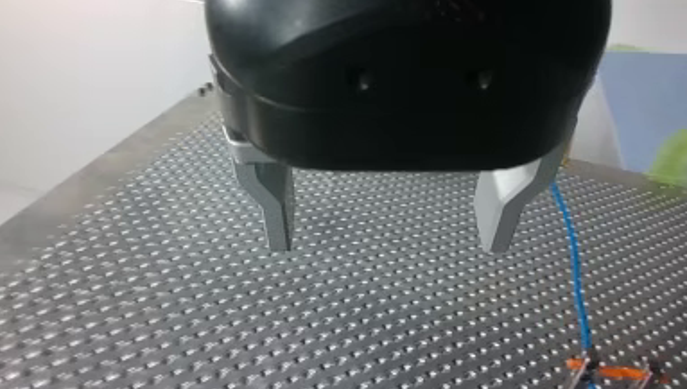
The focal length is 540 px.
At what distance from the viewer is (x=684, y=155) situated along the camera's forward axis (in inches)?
34.15

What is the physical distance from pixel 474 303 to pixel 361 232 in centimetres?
14.2

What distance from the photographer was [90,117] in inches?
60.37

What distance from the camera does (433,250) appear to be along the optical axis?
0.56m

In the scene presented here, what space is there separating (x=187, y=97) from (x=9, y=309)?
1.570 feet

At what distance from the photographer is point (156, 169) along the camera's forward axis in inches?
24.90

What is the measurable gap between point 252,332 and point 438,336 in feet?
0.51

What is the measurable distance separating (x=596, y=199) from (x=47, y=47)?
139.0 cm

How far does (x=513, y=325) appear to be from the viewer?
0.48 metres

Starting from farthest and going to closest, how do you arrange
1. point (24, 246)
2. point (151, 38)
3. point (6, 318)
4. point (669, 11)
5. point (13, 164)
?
point (13, 164) > point (151, 38) > point (669, 11) > point (24, 246) > point (6, 318)

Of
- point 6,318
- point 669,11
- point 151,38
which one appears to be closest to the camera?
point 6,318

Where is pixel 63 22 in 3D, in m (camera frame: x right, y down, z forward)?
(-0.711, -0.437, 1.413)

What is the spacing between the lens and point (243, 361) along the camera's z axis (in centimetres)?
40.3

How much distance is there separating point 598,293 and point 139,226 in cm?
45.6

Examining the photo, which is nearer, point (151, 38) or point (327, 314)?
point (327, 314)

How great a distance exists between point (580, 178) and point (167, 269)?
57.8cm

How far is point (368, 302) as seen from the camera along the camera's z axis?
1.569 feet

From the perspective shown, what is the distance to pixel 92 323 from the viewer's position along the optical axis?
415mm

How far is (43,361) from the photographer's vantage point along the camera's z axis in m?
0.38

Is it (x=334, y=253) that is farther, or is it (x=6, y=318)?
(x=334, y=253)

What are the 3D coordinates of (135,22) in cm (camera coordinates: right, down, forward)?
(-51.3, -42.4, 137.0)

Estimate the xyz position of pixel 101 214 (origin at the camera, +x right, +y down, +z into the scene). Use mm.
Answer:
(-238, 20, 539)

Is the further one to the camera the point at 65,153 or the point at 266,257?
the point at 65,153
